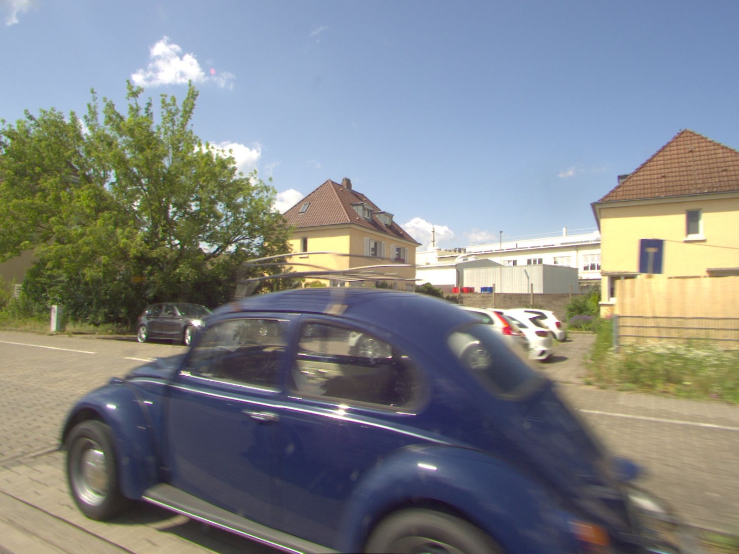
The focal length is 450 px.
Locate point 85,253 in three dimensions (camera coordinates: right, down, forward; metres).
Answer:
(-10.04, -0.79, 15.73)

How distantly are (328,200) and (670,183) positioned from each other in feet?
68.9

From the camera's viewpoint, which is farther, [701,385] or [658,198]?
[658,198]

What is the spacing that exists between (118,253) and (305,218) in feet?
62.5

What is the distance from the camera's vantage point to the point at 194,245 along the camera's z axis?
55.6 ft

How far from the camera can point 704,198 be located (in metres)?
21.4

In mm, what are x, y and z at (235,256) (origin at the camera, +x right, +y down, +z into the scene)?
(-6671, -960, 22333)

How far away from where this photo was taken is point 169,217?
1880 cm

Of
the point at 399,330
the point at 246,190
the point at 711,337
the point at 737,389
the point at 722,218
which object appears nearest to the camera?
the point at 399,330

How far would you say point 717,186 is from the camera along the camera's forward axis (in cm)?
2149

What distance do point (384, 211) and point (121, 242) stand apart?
2461cm

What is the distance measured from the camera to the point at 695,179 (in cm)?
2222

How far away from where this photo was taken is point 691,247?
21.6 m

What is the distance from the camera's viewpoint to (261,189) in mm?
20524

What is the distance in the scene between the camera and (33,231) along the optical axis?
17.5 m

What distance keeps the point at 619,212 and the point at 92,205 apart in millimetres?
23871

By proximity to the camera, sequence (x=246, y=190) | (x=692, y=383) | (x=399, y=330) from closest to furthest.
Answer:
1. (x=399, y=330)
2. (x=692, y=383)
3. (x=246, y=190)

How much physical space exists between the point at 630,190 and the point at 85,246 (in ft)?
80.8

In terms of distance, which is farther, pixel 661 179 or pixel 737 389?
pixel 661 179

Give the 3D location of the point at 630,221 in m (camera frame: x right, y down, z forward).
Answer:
(12.90, -2.63, 22.86)

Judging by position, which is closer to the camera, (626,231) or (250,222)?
(250,222)

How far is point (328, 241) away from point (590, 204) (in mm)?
16342

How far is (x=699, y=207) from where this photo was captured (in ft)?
70.8
